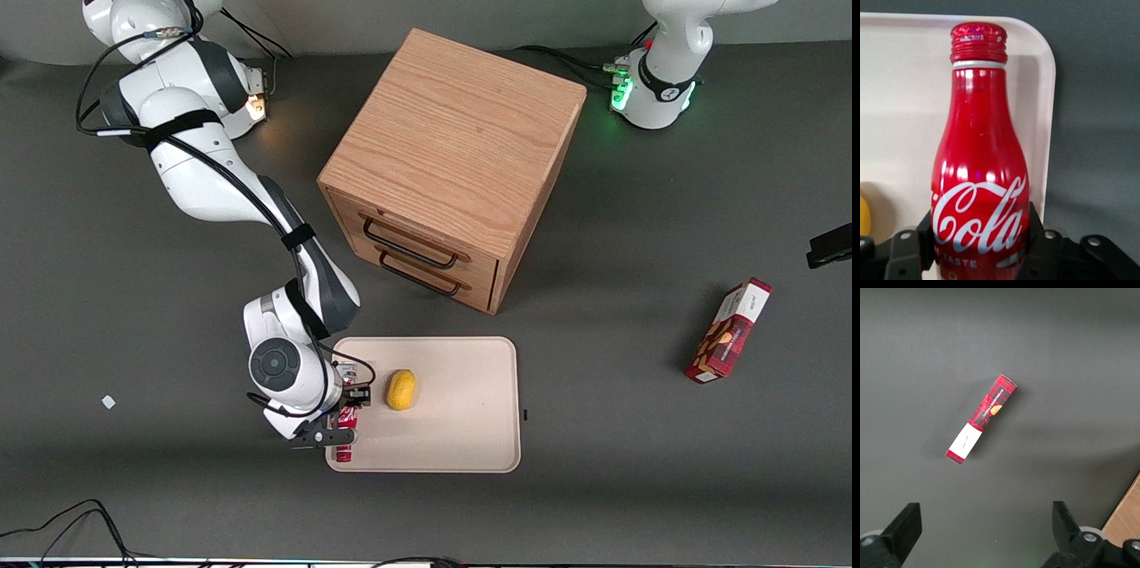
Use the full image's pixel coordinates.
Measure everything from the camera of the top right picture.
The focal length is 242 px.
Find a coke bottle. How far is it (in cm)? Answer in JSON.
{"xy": [979, 174], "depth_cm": 10.4}
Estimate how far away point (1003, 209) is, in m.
0.107
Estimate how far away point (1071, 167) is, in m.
0.174
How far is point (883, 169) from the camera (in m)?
0.182
